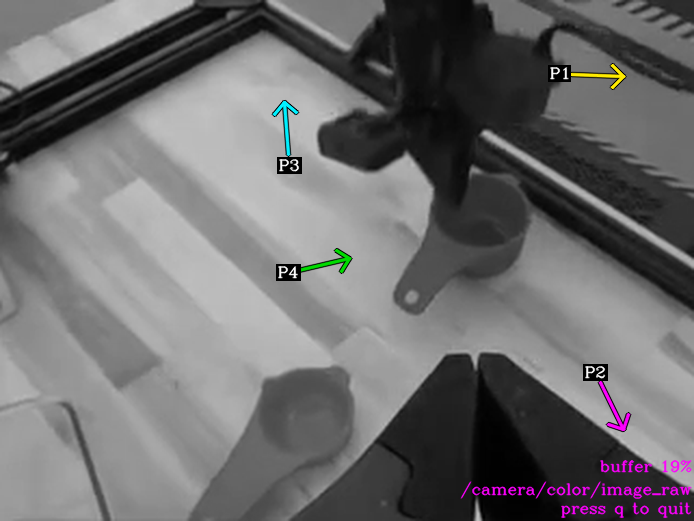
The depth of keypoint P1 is 79.7 inches.
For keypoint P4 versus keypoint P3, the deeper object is keypoint P3.
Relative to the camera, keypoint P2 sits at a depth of 18.6 inches.
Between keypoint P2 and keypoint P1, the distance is 71.1 inches.
